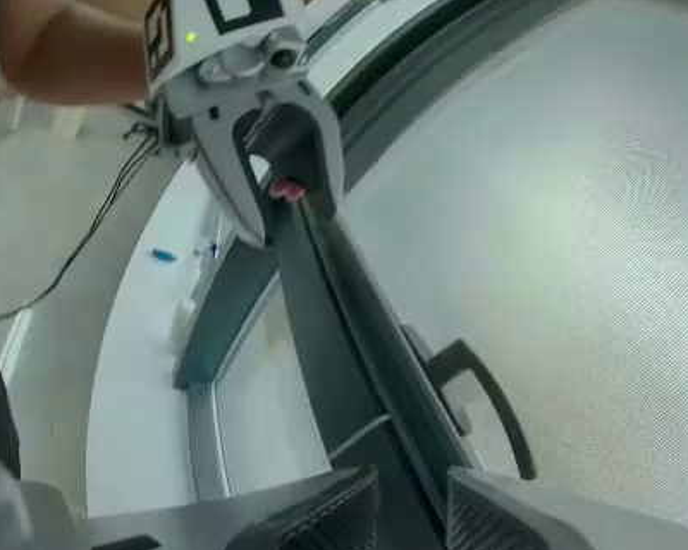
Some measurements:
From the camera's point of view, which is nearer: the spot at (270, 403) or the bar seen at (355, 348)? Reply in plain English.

The closer one is the bar seen at (355, 348).

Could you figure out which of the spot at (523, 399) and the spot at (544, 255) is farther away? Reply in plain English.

The farther one is the spot at (544, 255).

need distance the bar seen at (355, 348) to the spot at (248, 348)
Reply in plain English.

They're about 0.524 metres apart.

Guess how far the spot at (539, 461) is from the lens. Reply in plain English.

Roughly 0.134 metres from the viewpoint.

